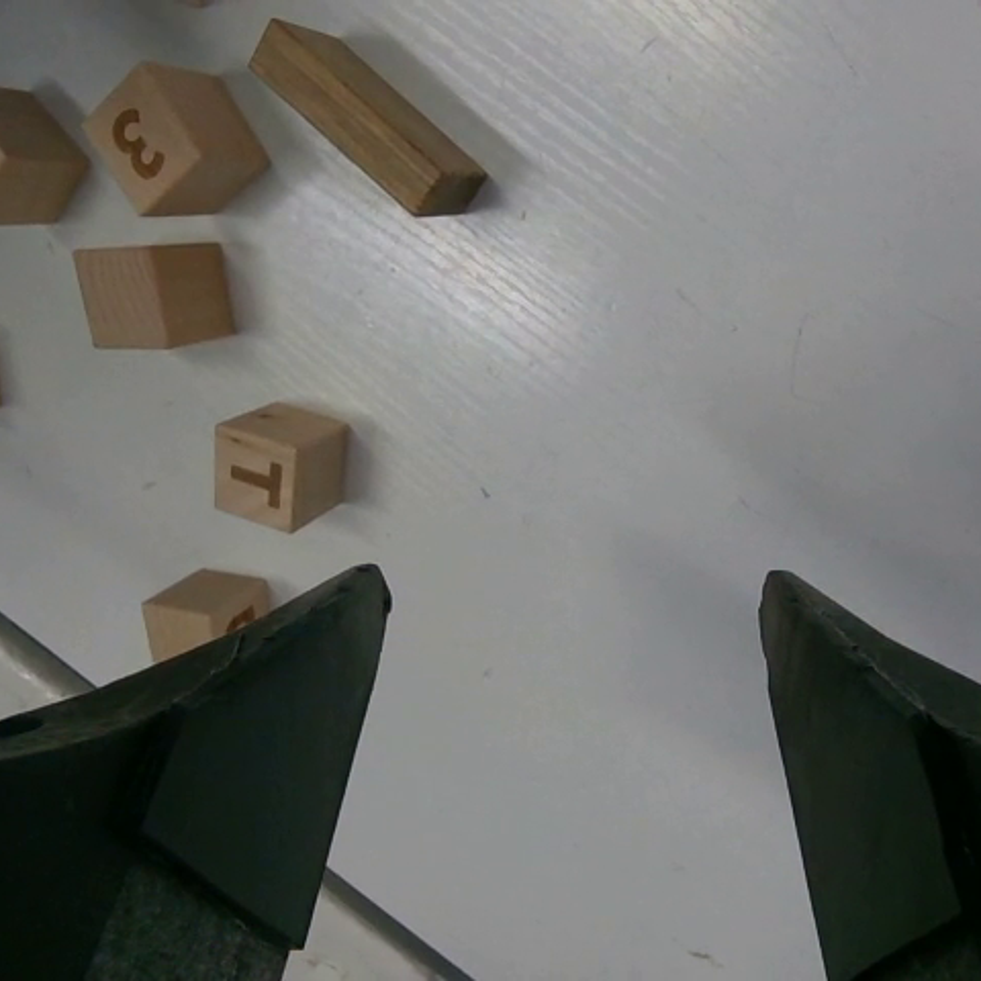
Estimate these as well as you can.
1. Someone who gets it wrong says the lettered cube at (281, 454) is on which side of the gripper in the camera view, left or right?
Right.
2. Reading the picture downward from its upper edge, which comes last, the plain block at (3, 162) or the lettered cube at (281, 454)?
The lettered cube.
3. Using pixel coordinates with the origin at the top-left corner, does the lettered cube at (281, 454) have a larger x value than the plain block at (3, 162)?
Yes.
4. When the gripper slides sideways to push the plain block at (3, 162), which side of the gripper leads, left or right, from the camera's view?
Left.
